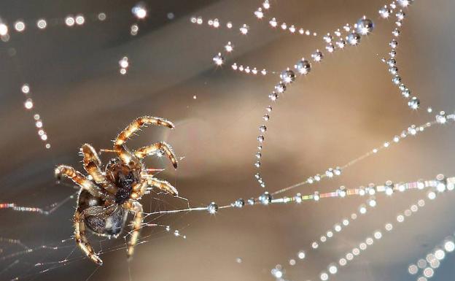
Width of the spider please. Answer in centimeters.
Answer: 1.0 cm
